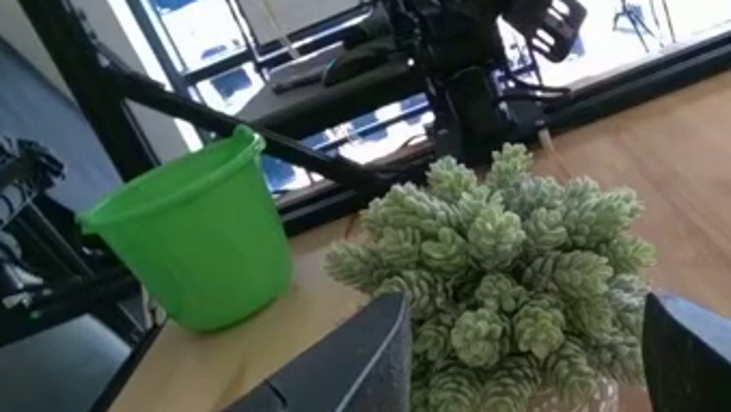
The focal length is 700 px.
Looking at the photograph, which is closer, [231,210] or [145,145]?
[231,210]

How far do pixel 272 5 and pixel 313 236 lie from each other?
9.522 ft

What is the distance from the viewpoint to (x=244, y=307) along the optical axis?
24.60 inches

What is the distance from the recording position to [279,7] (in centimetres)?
346.1

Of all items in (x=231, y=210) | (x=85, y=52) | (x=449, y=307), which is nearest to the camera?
(x=449, y=307)

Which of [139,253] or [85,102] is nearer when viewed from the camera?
[139,253]

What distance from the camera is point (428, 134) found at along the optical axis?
83.6 cm

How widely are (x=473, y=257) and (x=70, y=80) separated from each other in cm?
60.2

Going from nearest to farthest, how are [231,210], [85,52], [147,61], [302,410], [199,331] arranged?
[302,410] → [231,210] → [199,331] → [85,52] → [147,61]

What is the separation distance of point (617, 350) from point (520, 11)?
360 mm

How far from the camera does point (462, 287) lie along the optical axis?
0.921ft

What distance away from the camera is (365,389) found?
0.075 metres

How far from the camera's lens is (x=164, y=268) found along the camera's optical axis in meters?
0.599

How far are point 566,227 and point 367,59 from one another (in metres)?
1.014

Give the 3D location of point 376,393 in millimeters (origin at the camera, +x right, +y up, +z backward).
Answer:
(1, -21, -80)

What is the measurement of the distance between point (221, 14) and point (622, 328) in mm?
3673

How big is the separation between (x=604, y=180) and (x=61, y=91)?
358.9 centimetres

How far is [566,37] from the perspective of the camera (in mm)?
579

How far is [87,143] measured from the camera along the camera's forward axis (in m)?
3.500

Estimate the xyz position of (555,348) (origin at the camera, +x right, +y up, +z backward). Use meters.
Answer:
(0.071, -0.053, -0.252)

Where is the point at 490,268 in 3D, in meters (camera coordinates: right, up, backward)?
(0.050, -0.025, -0.273)

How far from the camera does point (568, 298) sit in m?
0.265
